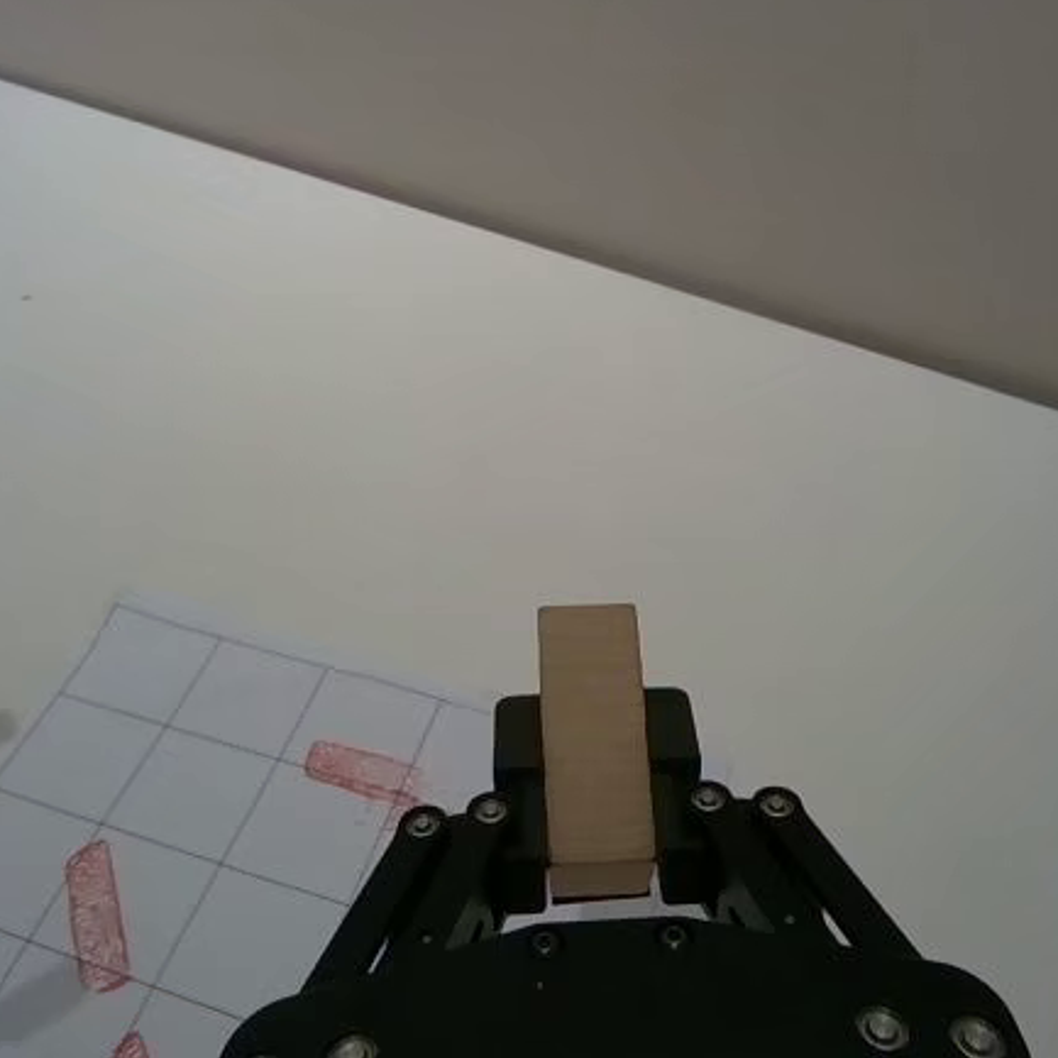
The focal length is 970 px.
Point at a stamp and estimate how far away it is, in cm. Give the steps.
Location: (89, 871)
Edges: (83, 845), (107, 990)
Apparent size = √((107 - 83)² + (990 - 845)²) = 147 px
Actual size ≈ 4.0 cm
Depth = focal length × actual size / apparent size = 970 × 4.0 / 147 = 26.4 cm
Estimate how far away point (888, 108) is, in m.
0.334
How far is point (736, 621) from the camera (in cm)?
32.1
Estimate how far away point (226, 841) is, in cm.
27.1
